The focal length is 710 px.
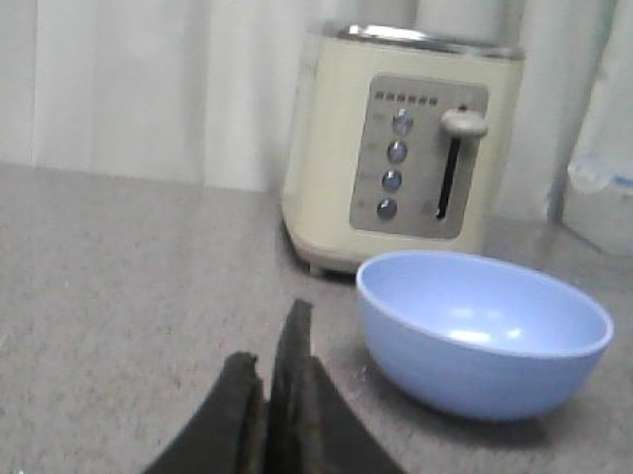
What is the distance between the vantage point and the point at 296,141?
59.6 centimetres

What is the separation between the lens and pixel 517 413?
0.350m

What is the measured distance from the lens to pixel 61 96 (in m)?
0.735

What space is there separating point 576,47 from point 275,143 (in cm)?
33.0

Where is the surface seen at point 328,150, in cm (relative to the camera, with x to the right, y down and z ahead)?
(0.8, -6.2, 51.4)

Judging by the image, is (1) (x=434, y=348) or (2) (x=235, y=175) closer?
(1) (x=434, y=348)

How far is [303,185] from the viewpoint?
1.785 ft

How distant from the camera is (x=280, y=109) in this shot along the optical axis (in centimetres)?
76.3

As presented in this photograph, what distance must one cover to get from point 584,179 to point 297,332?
2.245 feet

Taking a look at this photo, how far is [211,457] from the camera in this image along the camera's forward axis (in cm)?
8.4

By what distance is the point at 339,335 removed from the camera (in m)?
0.457

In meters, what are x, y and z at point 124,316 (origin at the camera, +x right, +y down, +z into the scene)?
(-0.120, 0.049, 0.439)

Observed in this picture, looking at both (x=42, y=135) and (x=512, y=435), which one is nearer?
(x=512, y=435)

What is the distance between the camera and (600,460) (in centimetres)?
35.8

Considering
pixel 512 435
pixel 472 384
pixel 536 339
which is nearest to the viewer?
pixel 472 384

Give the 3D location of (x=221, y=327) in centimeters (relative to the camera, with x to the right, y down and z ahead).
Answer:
(-5.9, 5.7, 44.3)

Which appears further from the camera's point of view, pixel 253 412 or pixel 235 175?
pixel 235 175

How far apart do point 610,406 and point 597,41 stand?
0.487 metres

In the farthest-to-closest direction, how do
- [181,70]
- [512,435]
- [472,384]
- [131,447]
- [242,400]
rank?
[181,70], [512,435], [472,384], [131,447], [242,400]

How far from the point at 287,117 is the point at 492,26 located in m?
0.235

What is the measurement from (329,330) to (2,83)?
0.477 metres

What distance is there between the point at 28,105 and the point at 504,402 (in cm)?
59.3

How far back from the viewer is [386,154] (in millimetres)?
506
